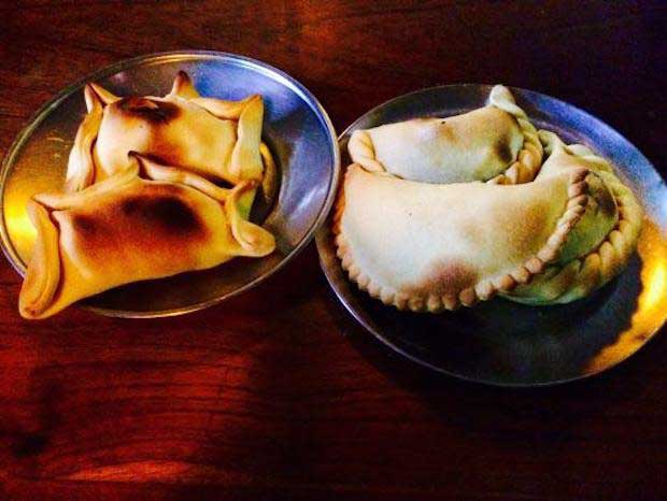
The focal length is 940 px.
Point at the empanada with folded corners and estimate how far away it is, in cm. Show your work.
Position in the image: (133, 233)
Edges: (30, 261), (254, 186)
Size in pixels = sqrt((254 - 30)**2 + (261 - 186)**2) = 236 px
True size ~ 12.5 cm
Depth = focal length * true size / size in pixels = 940 * 12.5 / 236 = 49.8 cm
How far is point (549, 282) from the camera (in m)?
0.474
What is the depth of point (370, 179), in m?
0.504
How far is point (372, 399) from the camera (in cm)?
48.7
